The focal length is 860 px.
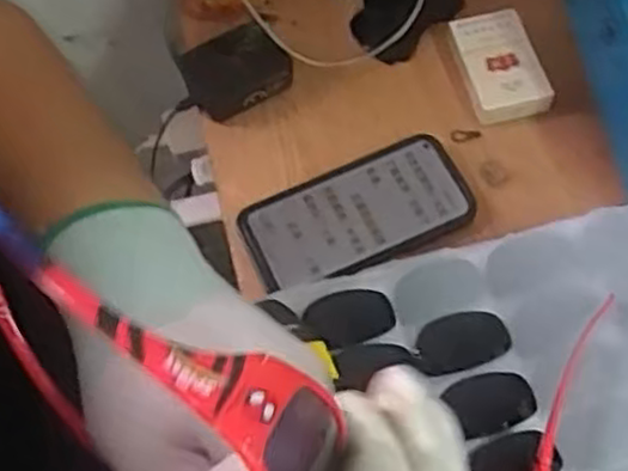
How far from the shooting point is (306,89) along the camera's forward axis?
0.683 metres

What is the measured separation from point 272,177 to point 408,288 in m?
0.193

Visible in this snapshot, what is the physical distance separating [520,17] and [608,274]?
0.914 ft

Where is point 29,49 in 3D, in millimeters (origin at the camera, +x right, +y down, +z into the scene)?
(-132, -86, 400)

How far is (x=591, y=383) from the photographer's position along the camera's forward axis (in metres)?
0.480

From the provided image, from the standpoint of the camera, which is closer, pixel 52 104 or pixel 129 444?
pixel 129 444

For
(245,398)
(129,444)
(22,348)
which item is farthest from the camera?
(22,348)

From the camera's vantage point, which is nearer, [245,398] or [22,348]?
[245,398]

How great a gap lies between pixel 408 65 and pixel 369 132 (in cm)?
6.9

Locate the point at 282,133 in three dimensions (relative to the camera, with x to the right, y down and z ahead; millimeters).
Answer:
(-24, -80, 670)

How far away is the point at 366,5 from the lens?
722 millimetres

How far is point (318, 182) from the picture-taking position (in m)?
0.637

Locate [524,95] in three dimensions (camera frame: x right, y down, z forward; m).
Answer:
(0.160, -0.107, 0.649)

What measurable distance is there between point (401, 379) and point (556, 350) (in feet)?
0.779

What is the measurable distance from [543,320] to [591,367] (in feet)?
0.121

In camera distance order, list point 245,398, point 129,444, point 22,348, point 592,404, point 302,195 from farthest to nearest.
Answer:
point 302,195 → point 592,404 → point 22,348 → point 129,444 → point 245,398

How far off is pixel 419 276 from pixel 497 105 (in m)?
0.204

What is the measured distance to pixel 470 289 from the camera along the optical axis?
0.502 metres

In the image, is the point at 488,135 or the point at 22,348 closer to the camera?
the point at 22,348

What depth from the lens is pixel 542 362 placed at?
48.1 cm

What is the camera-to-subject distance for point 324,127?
67.3 centimetres

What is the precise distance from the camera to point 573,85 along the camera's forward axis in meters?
0.675

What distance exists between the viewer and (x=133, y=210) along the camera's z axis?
0.332m
